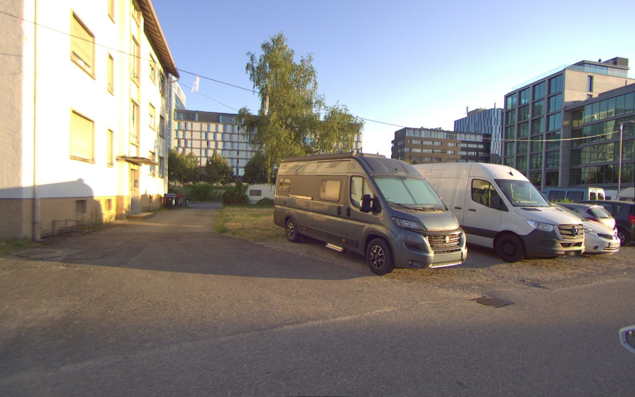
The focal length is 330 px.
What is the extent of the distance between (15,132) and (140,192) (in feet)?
36.2

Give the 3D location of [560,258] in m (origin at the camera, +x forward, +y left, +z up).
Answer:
(8.65, -6.40, -1.47)

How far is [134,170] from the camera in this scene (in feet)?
51.6

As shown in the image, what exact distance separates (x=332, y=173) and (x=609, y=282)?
606cm

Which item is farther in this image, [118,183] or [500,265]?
[118,183]

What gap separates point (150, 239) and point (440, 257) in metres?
6.93

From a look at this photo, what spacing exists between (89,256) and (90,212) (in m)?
6.56

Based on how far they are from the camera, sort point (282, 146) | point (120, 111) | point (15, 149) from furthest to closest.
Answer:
point (282, 146)
point (120, 111)
point (15, 149)

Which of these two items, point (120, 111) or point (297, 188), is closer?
point (297, 188)

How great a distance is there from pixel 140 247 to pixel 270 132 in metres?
15.1

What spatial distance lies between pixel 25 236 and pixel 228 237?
4657 millimetres

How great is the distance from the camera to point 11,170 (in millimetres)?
7278

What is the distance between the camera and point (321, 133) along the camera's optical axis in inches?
936

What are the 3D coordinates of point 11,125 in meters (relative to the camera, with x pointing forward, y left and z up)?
(7.27, 6.88, 1.61)

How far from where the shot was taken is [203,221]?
1333cm

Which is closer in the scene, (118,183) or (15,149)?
(15,149)

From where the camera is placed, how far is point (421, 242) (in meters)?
6.17

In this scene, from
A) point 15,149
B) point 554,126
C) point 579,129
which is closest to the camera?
point 15,149

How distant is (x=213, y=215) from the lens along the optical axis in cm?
1630

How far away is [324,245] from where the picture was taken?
9257 mm

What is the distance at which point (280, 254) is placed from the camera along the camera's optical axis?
7714mm

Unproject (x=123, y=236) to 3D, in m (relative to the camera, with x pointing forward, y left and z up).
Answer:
(8.43, 5.08, -0.89)

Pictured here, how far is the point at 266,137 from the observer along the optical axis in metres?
21.4
